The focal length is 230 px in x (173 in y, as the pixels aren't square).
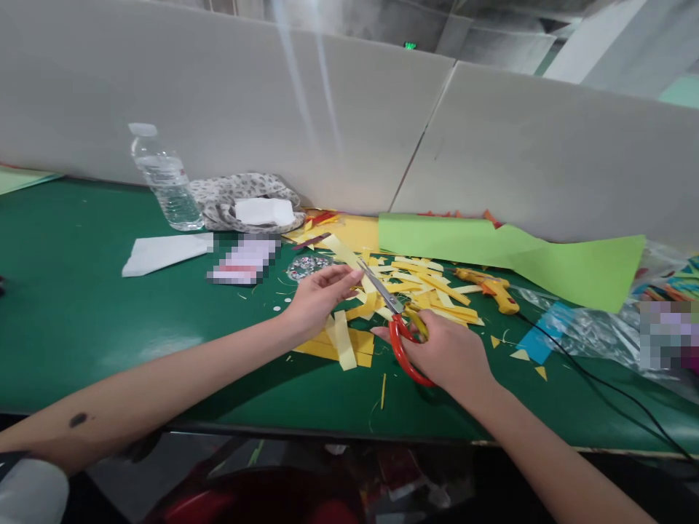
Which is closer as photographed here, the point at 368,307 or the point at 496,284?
the point at 368,307

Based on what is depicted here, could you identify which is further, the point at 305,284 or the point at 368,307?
the point at 368,307

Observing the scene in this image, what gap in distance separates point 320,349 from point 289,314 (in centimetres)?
9.2

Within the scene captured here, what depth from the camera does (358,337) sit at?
1.018 ft

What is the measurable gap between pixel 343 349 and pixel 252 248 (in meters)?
0.27

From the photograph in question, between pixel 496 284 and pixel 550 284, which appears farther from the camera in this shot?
pixel 550 284

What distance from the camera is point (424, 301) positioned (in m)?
0.38

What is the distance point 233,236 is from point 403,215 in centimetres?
44.1

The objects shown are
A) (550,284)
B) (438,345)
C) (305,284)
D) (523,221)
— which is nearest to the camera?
(438,345)

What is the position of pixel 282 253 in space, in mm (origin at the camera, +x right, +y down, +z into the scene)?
(-131, -22, 441)

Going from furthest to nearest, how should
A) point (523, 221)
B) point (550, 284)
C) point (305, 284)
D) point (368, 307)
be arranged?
1. point (523, 221)
2. point (550, 284)
3. point (368, 307)
4. point (305, 284)

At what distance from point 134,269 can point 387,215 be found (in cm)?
55.9

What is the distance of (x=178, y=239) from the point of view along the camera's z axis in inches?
16.83

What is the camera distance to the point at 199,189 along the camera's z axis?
50.4 centimetres

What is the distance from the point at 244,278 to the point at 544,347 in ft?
1.57

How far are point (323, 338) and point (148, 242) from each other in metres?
0.40

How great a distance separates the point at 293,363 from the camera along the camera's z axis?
274 mm

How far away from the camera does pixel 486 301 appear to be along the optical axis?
0.42 metres

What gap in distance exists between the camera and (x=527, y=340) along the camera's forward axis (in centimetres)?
36.4

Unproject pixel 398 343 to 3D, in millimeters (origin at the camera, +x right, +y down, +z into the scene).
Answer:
(51, 112, 242)

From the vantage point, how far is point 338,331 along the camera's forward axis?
0.31 metres

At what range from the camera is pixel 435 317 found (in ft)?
0.87

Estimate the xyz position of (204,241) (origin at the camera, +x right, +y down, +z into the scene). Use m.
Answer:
(-0.274, -0.050, 0.423)
